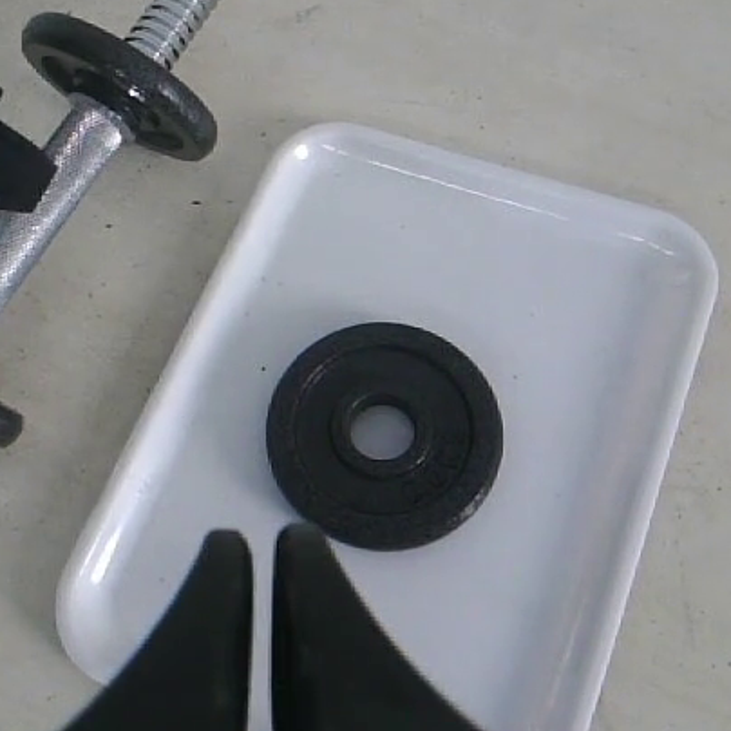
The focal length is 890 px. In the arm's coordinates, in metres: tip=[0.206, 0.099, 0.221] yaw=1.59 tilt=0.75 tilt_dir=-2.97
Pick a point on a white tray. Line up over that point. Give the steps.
White tray: pixel (503, 263)
Spot straight below the gripper: (336, 673)
Error right in the picture ≈ 0.076 m
Error up in the picture ≈ 0.170 m
Picture right, in the arm's axes = (cos(yaw), sin(yaw)) = (cos(1.59), sin(1.59)) = (-0.019, 1.000)
Picture up, in the arm's axes = (-sin(yaw), cos(yaw)) = (-1.000, -0.019)
Move = error right × picture right + error up × picture up = 0.076 × (-0.019, 1.000) + 0.170 × (-1.000, -0.019) = (-0.171, 0.073) m
Target = tip + move = (0.206, 0.099) + (-0.171, 0.073) = (0.035, 0.172) m
Distance to move = √((-0.171)² + 0.073²) = 0.186 m
Lined up to begin with (within 0.02 m)? 0.186 ≥ 0.02, so no
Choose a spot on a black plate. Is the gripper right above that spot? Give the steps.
Black plate: pixel (440, 453)
Spot straight below the gripper: (336, 673)
Error right in the picture ≈ 0.043 m
Error up in the picture ≈ 0.080 m
Picture right, in the arm's axes = (cos(yaw), sin(yaw)) = (cos(1.59), sin(1.59)) = (-0.019, 1.000)
Picture up, in the arm's axes = (-sin(yaw), cos(yaw)) = (-1.000, -0.019)
Move = error right × picture right + error up × picture up = 0.043 × (-0.019, 1.000) + 0.080 × (-1.000, -0.019) = (-0.081, 0.041) m
Target = tip + move = (0.206, 0.099) + (-0.081, 0.041) = (0.125, 0.140) m
Distance to move = √((-0.081)² + 0.041²) = 0.091 m
Lined up (within 0.02 m)? 0.091 ≥ 0.02, so no
